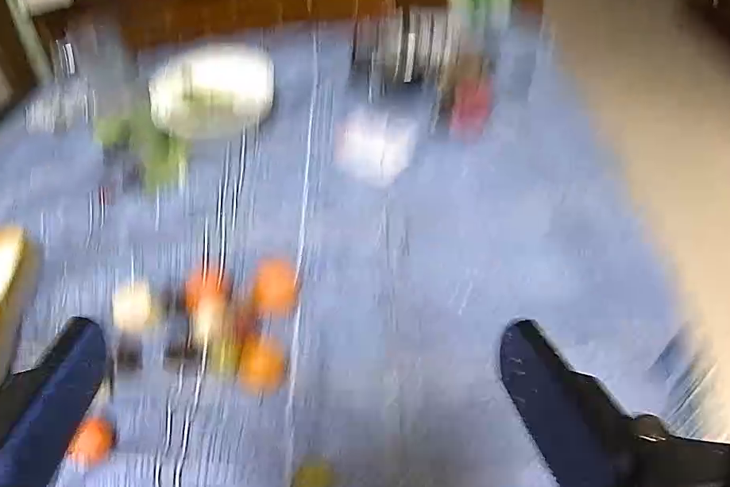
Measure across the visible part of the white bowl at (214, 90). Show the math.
Actual size ≈ 15.8 cm
Edges: (149, 96), (273, 87)
Size in the image = √((273 - 149)² + (96 - 87)²) = 124 px
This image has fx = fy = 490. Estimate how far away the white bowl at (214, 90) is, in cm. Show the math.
Depth = focal length · actual size / size in the image = 490 · 15.8 / 124 = 62.4 cm
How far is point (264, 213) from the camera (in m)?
0.482
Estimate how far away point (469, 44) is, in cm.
67.0
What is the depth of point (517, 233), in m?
0.394
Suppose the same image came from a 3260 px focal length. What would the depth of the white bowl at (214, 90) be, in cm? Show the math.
Depth = focal length · actual size / size in the image = 3260 · 15.8 / 124 = 415.4 cm
